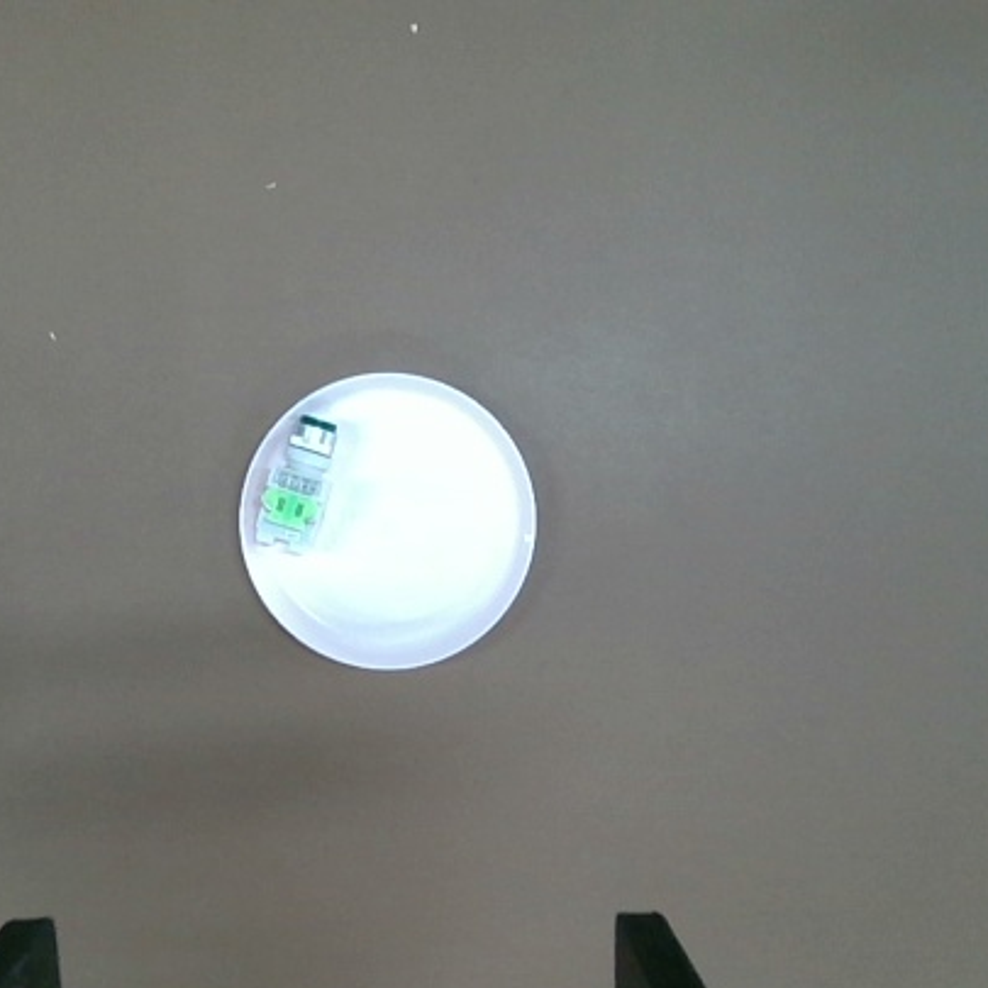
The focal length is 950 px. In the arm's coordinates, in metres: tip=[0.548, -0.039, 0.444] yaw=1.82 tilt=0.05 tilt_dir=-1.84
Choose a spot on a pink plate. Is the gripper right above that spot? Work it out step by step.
Pink plate: pixel (420, 564)
Where the gripper would land: (407, 617)
Offset right in the image ~ 0.010 m
Offset up in the image ~ 0.034 m
Image right, in the arm's axes = (cos(yaw), sin(yaw)) = (cos(1.82), sin(1.82)) = (-0.247, 0.969)
Image up, in the arm's axes = (-sin(yaw), cos(yaw)) = (-0.969, -0.247)
Move = offset right * image right + offset up * image up = 0.010 * (-0.247, 0.969) + 0.034 * (-0.969, -0.247) = (-0.035, 0.001) m
Goal = tip + move = (0.548, -0.039) + (-0.035, 0.001) = (0.513, -0.038) m
Distance to move = sqrt((-0.035)**2 + 0.001**2) = 0.035 m
Lined up (within 0.02 m)? 0.035 >= 0.02, so no
